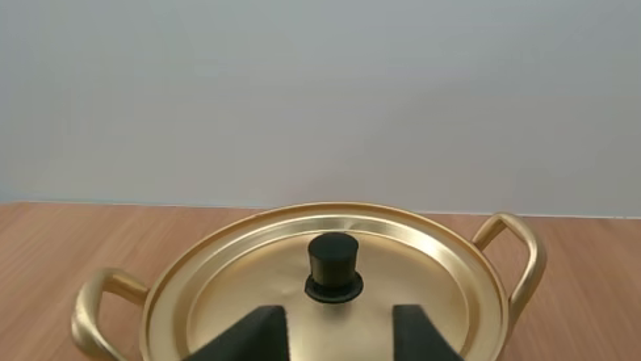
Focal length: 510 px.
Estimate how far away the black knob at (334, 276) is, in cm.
23.0
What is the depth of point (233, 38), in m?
0.379
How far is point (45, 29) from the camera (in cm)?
37.5
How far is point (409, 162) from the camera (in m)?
0.430
